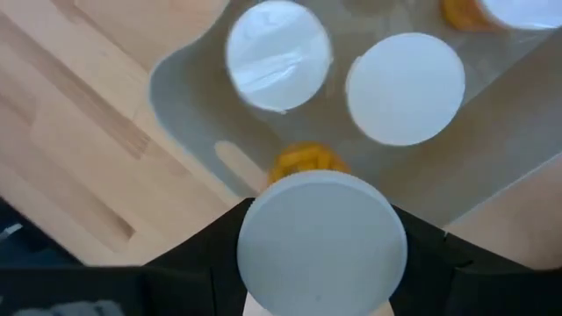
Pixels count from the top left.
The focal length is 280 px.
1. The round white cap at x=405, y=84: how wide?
Approximately 45 mm.
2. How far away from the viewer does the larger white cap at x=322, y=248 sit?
Approximately 73 mm.
